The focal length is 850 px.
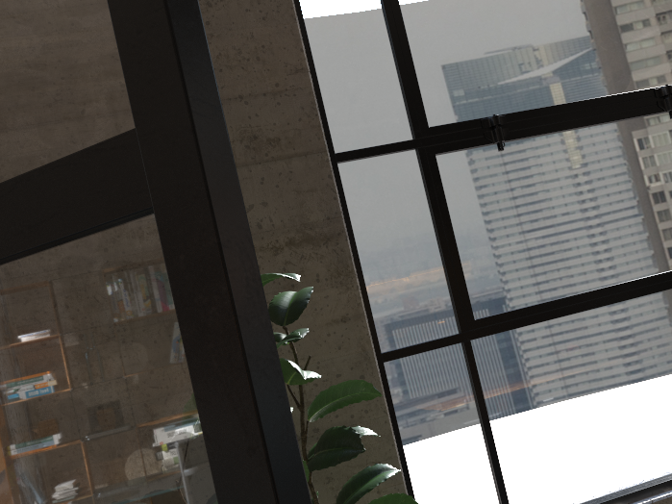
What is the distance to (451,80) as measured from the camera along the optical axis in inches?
108

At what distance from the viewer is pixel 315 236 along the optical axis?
2.50 m

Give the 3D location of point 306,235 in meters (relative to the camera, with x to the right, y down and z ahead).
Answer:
(-0.09, -0.05, 2.50)

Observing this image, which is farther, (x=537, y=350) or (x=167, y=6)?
(x=537, y=350)

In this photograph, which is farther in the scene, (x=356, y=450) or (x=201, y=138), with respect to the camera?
(x=356, y=450)

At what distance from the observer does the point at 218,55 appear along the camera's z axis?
250 cm

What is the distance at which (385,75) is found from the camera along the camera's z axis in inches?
106

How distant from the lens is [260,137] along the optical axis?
2.50 meters

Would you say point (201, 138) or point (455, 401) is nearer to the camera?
point (201, 138)

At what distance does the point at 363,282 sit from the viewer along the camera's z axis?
2567mm

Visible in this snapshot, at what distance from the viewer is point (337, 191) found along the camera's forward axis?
254 cm

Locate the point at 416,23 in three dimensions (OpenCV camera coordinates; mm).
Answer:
(260, -733, 2738)

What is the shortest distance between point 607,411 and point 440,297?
67 cm

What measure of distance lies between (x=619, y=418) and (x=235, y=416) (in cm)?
249

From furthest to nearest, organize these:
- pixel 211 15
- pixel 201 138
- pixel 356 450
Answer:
pixel 211 15 > pixel 356 450 > pixel 201 138

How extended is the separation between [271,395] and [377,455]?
6.67 ft

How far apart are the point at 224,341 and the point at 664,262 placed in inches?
103

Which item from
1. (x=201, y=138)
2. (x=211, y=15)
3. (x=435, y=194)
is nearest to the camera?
(x=201, y=138)

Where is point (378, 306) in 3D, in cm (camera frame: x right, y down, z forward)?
(13, 17, 260)

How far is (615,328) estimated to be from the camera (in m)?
2.78

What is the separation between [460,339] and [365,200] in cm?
52

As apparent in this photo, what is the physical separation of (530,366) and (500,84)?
924mm

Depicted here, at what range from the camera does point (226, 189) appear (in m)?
0.51
